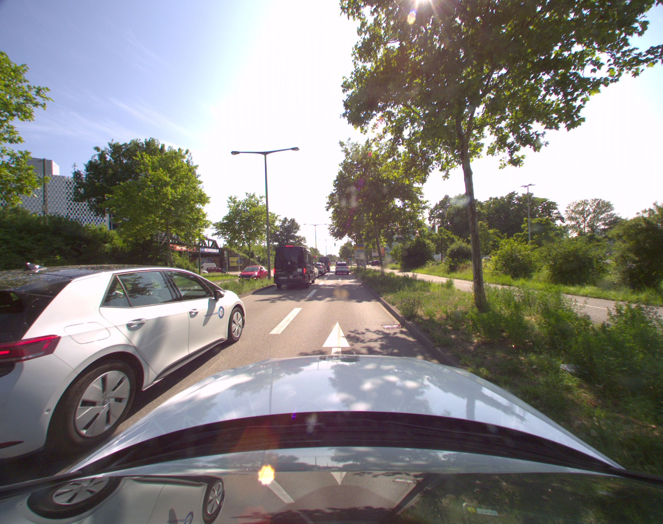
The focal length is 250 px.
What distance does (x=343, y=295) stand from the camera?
11897 millimetres

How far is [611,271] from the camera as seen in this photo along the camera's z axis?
32.3ft

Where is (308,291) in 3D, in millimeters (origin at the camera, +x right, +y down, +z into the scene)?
(-1484, 1652, 13283)

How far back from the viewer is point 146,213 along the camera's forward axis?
20.5 meters

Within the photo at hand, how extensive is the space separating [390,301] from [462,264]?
690 inches

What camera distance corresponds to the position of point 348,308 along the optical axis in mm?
8419

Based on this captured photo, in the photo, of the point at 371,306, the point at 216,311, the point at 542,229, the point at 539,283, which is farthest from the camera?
the point at 542,229

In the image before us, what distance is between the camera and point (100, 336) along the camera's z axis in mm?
2174

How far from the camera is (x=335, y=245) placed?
56.0 m

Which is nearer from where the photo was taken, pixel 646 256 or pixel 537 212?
pixel 646 256

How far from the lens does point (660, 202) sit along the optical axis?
8.36m

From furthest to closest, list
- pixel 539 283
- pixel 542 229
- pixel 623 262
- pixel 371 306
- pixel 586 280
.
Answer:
pixel 542 229
pixel 539 283
pixel 586 280
pixel 623 262
pixel 371 306

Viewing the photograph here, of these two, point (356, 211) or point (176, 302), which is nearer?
point (176, 302)

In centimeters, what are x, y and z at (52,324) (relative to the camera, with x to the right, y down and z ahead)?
(-218, 49, 191)

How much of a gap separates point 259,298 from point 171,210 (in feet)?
47.5

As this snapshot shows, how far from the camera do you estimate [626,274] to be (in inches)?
374

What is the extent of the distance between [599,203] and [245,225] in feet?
337

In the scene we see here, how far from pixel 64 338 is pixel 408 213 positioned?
67.0ft

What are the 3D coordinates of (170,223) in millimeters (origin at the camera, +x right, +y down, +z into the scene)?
(-14149, -3147, 21175)

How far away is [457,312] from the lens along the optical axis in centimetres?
556

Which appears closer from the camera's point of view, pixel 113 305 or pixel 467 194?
pixel 113 305

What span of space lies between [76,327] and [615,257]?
49.7ft

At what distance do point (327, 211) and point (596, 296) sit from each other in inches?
671
